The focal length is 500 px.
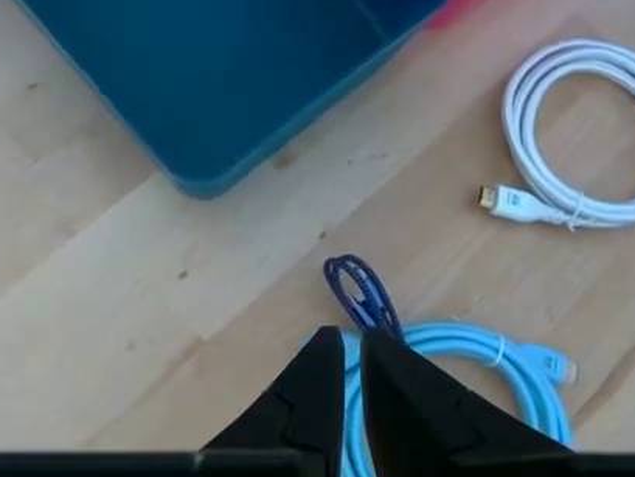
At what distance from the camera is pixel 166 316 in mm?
276

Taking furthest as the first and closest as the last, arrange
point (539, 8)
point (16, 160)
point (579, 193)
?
point (539, 8), point (579, 193), point (16, 160)

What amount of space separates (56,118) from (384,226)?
20.1 cm

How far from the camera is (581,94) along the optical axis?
35.9 centimetres

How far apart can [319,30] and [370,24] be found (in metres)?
0.04

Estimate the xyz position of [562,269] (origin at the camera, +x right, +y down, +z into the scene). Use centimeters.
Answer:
(16.0, 2.0, 33.0)

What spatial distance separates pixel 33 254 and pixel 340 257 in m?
0.17

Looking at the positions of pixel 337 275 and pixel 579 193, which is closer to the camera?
pixel 337 275

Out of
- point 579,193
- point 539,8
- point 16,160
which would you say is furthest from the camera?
point 539,8

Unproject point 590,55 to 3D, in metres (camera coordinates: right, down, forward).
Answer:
(0.189, -0.127, 0.355)

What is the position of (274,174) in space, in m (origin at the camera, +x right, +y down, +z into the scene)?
(-0.026, -0.038, 0.304)

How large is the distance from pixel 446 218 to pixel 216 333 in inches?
6.23

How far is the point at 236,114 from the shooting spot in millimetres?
303

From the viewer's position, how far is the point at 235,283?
287 millimetres

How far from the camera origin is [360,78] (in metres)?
0.30

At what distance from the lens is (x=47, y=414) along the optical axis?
10.01 inches

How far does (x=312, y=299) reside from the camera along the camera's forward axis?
29.4 centimetres

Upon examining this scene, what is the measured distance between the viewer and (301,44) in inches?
12.64

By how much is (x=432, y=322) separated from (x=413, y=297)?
0.02 m

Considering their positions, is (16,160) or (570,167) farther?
(570,167)

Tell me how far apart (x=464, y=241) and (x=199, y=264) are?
0.17m

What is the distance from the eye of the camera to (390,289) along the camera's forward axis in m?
0.30
